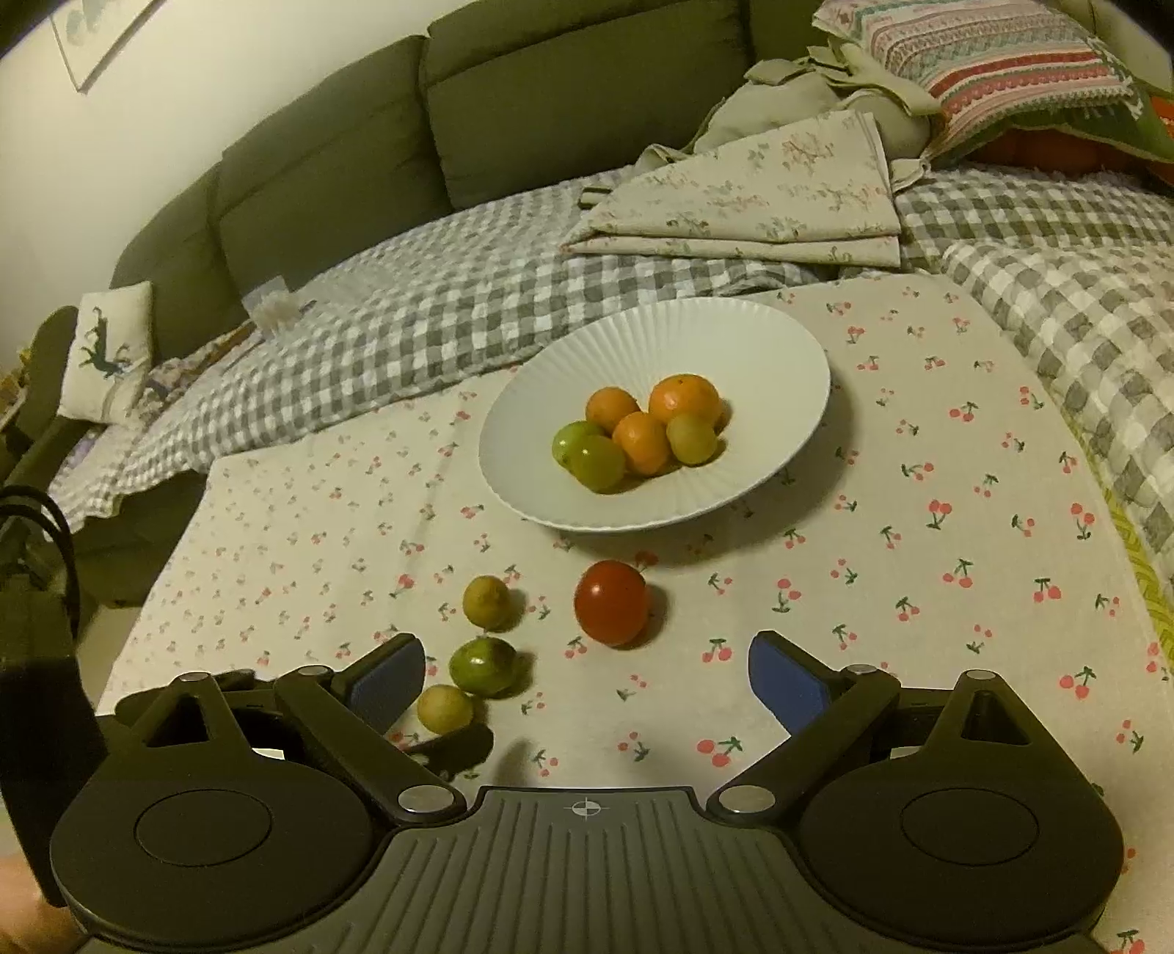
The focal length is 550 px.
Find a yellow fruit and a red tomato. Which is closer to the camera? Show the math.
Yellow fruit: at (487, 601), depth ≈ 27.2 cm
Red tomato: at (610, 601), depth ≈ 23.6 cm
Compare the depths: 23.6 < 27.2
Closer: red tomato
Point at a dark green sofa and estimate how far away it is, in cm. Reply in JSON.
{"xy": [439, 147], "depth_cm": 81.7}
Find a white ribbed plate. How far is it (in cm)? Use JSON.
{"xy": [660, 323], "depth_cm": 37.3}
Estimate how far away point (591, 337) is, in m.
0.385
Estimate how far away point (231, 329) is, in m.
1.048
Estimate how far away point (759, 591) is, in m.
0.241
